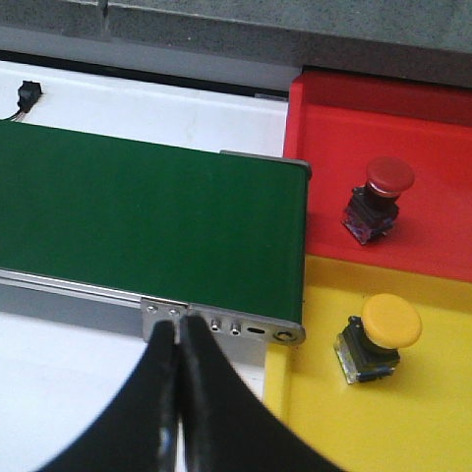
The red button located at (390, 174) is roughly 3.7 cm across.
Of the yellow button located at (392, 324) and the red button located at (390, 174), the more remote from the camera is the red button.
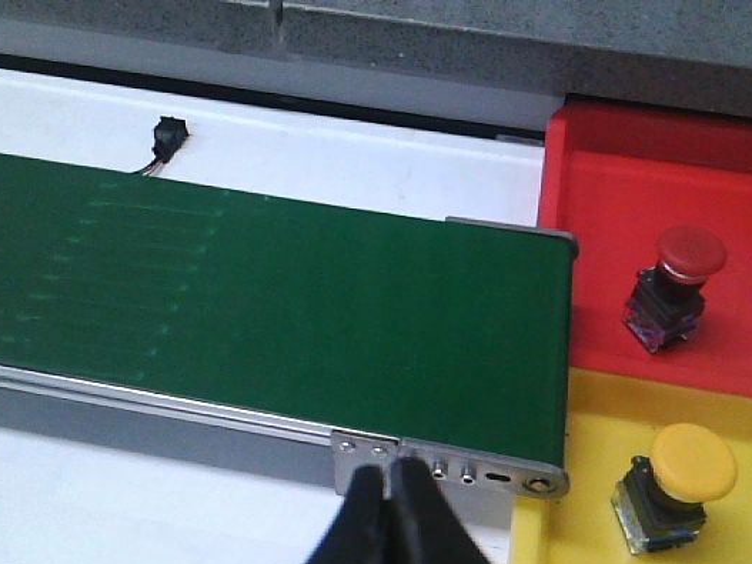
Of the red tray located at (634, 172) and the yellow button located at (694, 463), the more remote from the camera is the red tray.
